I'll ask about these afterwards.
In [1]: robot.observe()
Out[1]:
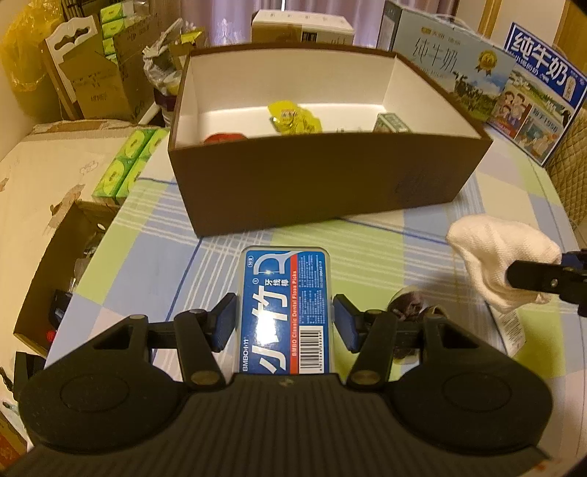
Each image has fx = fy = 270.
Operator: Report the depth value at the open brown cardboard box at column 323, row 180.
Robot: 24.6 cm
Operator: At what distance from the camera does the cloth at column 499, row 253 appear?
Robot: 14.5 cm
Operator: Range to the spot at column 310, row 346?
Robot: 13.2 cm
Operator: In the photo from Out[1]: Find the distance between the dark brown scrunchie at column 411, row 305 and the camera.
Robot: 21.1 cm
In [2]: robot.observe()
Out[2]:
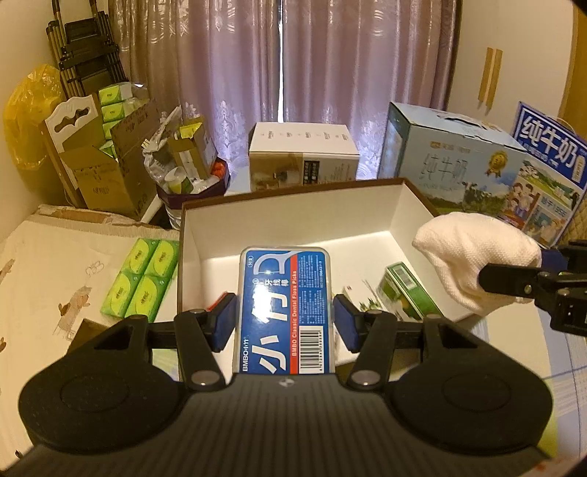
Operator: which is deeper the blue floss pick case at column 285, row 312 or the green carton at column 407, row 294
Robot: the green carton
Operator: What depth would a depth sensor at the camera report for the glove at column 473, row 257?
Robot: 14.6 cm
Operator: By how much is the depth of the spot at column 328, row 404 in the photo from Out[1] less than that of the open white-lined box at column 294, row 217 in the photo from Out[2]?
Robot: 35.5 cm
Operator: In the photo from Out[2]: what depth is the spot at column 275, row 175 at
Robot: 44.8 cm
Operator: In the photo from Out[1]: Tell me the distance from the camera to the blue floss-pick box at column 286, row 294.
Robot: 14.6 cm
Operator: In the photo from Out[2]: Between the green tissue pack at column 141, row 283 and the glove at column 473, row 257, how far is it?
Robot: 67.1 cm
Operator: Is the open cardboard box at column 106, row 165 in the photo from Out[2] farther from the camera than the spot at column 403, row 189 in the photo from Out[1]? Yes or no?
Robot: yes
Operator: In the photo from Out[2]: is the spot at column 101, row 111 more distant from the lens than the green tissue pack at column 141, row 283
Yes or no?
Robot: yes
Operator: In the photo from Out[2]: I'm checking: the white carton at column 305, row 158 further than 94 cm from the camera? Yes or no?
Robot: no
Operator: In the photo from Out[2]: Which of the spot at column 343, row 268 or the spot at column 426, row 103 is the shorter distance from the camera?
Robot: the spot at column 343, row 268
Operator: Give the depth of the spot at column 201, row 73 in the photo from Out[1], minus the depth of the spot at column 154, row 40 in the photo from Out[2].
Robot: -77.8 cm
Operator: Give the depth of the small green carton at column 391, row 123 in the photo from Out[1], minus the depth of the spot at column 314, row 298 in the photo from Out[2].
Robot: 18.5 cm
